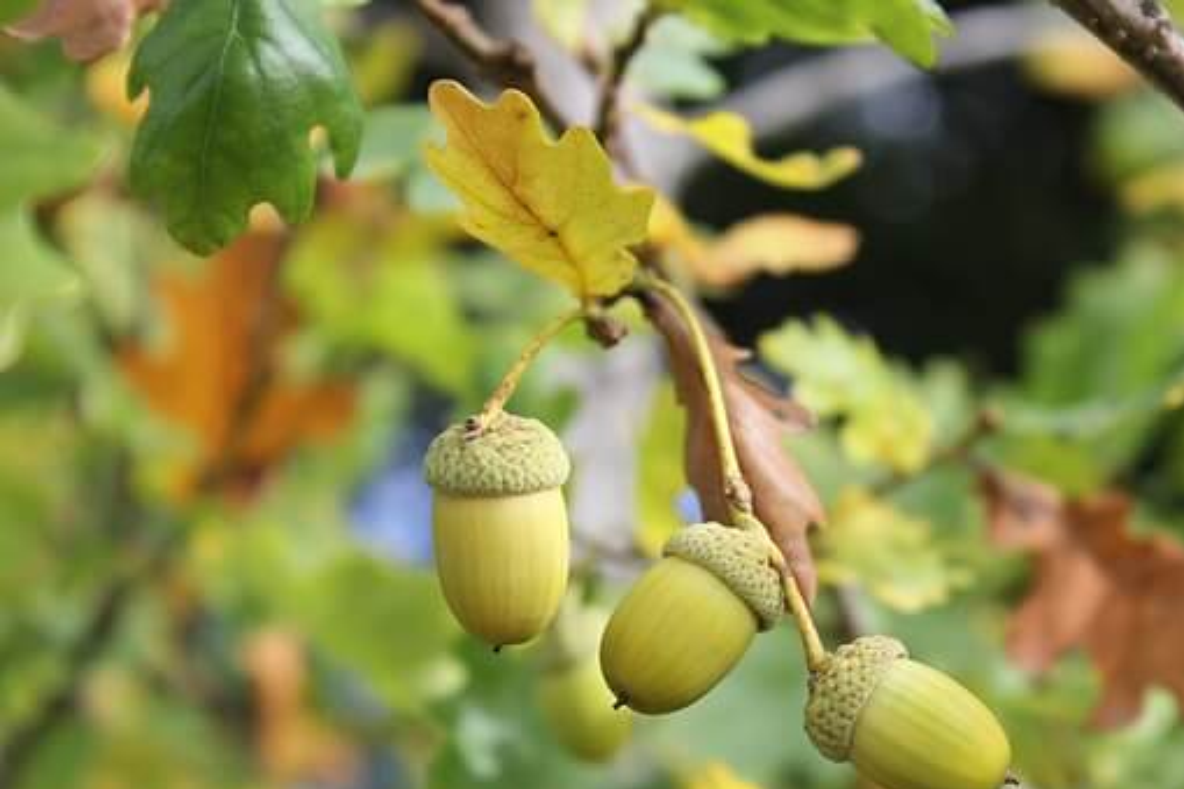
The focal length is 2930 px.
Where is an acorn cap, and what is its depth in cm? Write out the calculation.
Position in the image: (496, 459)
Endpoints: (424, 464), (566, 455)
Apparent size = sqrt((566 - 424)**2 + (464 - 455)**2) = 142 px
True size ~ 1.8 cm
Depth = focal length * true size / apparent size = 2930 * 1.8 / 142 = 37.1 cm
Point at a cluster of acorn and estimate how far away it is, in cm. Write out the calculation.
Position in the image: (680, 627)
Endpoints: (429, 482), (1001, 780)
Apparent size = sqrt((1001 - 429)**2 + (780 - 482)**2) = 645 px
True size ~ 7.9 cm
Depth = focal length * true size / apparent size = 2930 * 7.9 / 645 = 35.9 cm
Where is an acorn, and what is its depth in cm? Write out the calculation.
Position in the image: (501, 524)
Endpoints: (491, 417), (508, 643)
Apparent size = sqrt((508 - 491)**2 + (643 - 417)**2) = 227 px
True size ~ 2.8 cm
Depth = focal length * true size / apparent size = 2930 * 2.8 / 227 = 36.1 cm
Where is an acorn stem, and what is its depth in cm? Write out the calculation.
Position in the image: (736, 473)
Endpoints: (661, 278), (819, 669)
Apparent size = sqrt((819 - 661)**2 + (669 - 278)**2) = 422 px
True size ~ 5.3 cm
Depth = focal length * true size / apparent size = 2930 * 5.3 / 422 = 36.8 cm
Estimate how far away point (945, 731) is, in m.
0.351
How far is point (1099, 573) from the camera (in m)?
0.517
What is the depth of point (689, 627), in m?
0.355
